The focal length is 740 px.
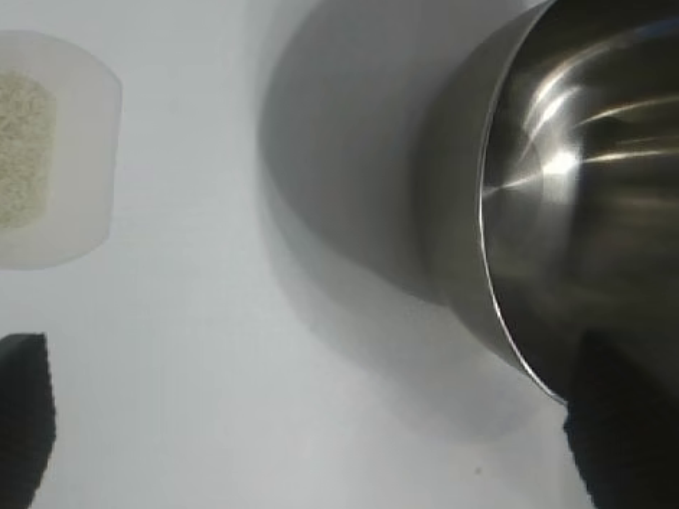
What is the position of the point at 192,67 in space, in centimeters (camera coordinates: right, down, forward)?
(-6.4, -8.2, 32.1)

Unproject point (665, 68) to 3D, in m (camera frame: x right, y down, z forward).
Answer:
(0.165, -0.094, 0.380)

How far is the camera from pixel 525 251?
0.434 meters

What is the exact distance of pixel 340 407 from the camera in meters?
0.399

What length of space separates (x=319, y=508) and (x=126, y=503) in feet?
0.352

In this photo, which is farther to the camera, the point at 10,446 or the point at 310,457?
the point at 310,457

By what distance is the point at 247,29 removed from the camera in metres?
0.331

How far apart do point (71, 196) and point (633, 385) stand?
238 millimetres

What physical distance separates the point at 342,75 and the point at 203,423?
179 mm

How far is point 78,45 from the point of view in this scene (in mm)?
298

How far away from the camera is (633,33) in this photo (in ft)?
1.208

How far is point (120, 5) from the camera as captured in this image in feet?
1.001

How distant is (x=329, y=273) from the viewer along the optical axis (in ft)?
1.241

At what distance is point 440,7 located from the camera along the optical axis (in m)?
0.386

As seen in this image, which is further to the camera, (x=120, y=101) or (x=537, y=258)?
(x=537, y=258)

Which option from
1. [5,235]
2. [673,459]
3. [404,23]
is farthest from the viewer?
[404,23]

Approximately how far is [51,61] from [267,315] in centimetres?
15.2

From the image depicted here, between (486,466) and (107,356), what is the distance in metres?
0.252

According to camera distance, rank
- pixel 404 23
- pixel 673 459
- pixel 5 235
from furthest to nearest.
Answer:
pixel 404 23
pixel 5 235
pixel 673 459

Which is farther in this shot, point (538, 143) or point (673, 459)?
point (538, 143)

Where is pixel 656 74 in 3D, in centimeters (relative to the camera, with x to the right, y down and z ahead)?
(16.3, -9.3, 38.4)

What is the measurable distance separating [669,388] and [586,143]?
34.7cm

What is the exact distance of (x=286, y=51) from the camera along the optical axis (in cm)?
34.2
